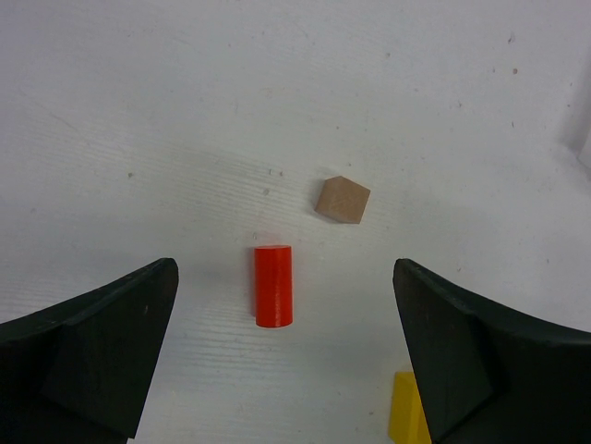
> Where is the red cylinder vertically in the frame compared to the light brown cube at (342, 200), up or down?
a: up
b: down
b: down
> Which horizontal direction in the frame should the gripper slide to line up with the light brown cube at (342, 200)?
a: right
b: left
a: right
> do the fingertips overshoot the red cylinder when the gripper goes 8 centimeters forward?
a: No
b: Yes
b: Yes
